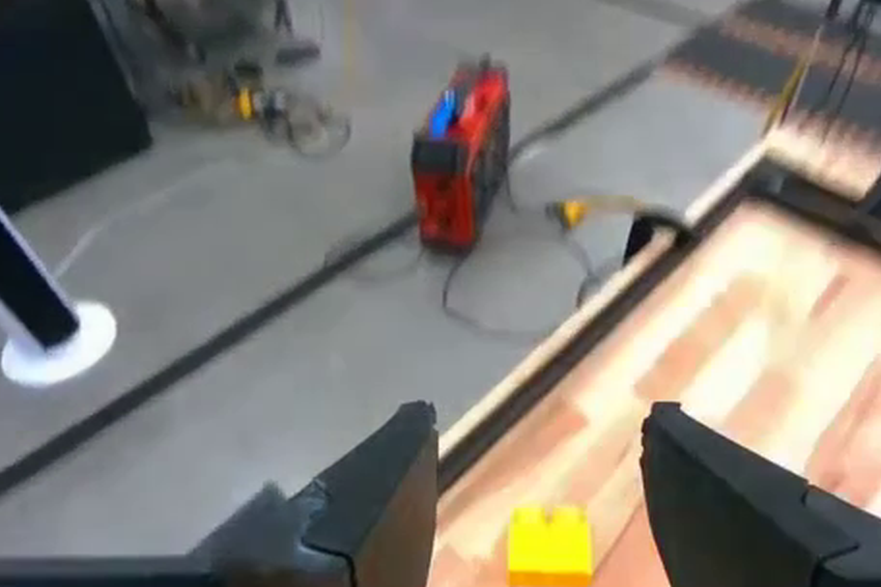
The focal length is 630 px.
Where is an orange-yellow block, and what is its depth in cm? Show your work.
Pixel: (549, 543)
Edges: (509, 548), (590, 548)
Apparent span = 590 - 509 = 81 px
Actual span ~ 6.1 cm
Depth = focal length * actual span / apparent span = 630 * 6.1 / 81 = 47.4 cm
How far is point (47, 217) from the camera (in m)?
2.16
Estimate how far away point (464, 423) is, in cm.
57.2
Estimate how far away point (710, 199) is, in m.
0.77
